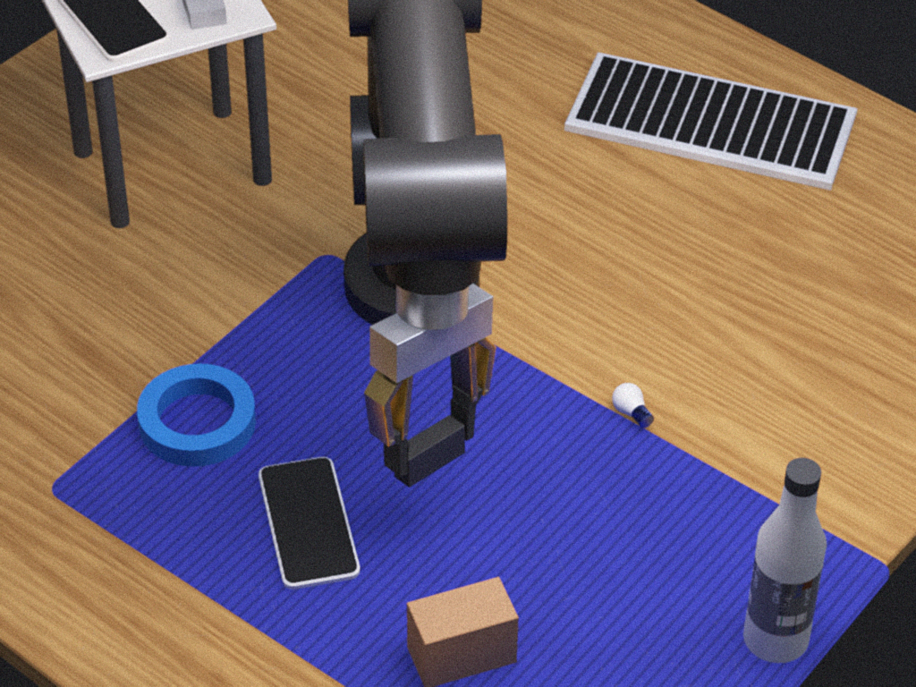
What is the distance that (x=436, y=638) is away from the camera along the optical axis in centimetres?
216.5

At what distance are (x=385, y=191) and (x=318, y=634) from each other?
451 millimetres

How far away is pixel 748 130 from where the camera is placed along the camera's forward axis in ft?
8.901

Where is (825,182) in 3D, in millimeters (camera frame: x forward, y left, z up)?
(2663, -396, 174)

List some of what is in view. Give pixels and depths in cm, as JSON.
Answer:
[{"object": "box", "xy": [462, 632], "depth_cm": 217.0}, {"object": "bottle", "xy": [787, 570], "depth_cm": 213.7}]

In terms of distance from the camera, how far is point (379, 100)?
2.121m

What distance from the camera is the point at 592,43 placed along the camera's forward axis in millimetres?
2841

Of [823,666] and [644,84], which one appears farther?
[823,666]

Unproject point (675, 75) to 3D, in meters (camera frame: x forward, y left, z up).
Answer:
(2.776, -0.245, 0.301)

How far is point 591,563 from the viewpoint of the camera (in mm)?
2311

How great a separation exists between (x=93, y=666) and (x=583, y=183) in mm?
797

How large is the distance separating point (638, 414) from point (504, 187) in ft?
1.457

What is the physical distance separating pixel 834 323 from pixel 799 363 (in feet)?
0.231

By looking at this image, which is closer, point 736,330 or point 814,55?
point 736,330

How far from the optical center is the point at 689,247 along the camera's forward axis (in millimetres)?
2608

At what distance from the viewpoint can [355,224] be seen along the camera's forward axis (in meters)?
2.629

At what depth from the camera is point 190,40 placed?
2495 millimetres

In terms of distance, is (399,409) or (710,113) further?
(710,113)
